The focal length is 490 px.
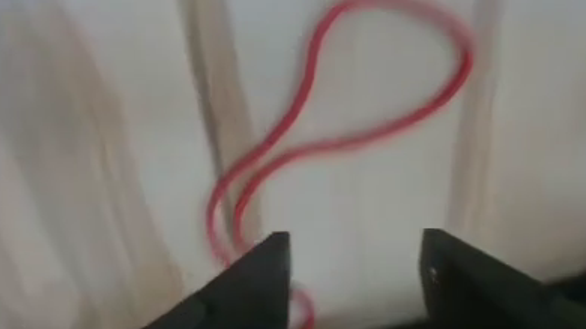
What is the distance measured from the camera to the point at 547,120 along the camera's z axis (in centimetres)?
15.5

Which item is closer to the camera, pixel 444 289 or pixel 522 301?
pixel 522 301

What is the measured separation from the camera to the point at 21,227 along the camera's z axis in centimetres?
13.4

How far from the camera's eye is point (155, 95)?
0.411ft

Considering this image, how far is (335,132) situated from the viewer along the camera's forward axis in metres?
0.14

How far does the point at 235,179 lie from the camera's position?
141mm

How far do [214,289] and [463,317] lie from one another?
0.04 m

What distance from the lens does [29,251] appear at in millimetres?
137

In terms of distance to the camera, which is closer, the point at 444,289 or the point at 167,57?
the point at 444,289

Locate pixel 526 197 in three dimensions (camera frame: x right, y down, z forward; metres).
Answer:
(0.083, 0.012, 0.169)

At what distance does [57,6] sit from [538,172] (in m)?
0.15

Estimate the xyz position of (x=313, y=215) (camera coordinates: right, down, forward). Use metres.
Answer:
(0.007, 0.016, 0.152)

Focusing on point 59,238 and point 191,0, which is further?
point 59,238

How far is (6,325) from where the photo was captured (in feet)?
0.48

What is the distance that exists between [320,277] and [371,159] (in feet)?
0.15

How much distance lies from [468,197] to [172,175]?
0.319ft

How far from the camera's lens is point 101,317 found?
15.3 centimetres
